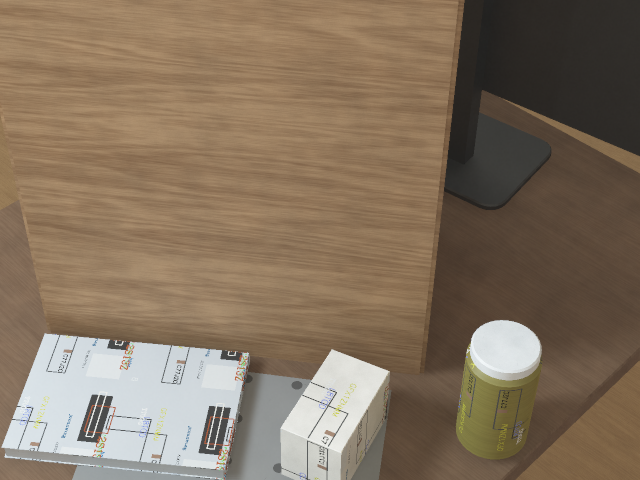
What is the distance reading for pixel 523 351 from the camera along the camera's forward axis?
1188 mm

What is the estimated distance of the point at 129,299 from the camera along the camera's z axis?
52.58 inches

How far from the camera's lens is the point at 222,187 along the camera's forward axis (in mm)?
1199

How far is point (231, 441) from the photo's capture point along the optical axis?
1281mm

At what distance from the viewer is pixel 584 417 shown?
247.8 cm

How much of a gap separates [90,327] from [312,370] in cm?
26.4

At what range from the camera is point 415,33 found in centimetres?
104.1

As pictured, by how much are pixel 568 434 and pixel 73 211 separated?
4.877 feet

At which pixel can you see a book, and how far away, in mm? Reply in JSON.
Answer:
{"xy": [129, 406], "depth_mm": 1293}

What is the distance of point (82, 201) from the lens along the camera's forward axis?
124.0cm

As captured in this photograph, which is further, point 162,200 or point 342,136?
point 162,200

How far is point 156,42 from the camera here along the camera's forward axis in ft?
3.57

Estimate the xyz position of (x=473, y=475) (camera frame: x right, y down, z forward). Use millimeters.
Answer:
(163, 249, 1255)

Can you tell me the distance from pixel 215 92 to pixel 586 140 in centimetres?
219.0

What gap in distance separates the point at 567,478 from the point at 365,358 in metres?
1.16

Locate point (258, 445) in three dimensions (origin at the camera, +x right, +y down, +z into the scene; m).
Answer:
(-0.066, 0.222, 1.279)

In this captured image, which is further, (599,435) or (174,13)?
(599,435)

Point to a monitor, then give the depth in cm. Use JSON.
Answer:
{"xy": [542, 75], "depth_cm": 147.7}

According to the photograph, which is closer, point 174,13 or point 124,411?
point 174,13
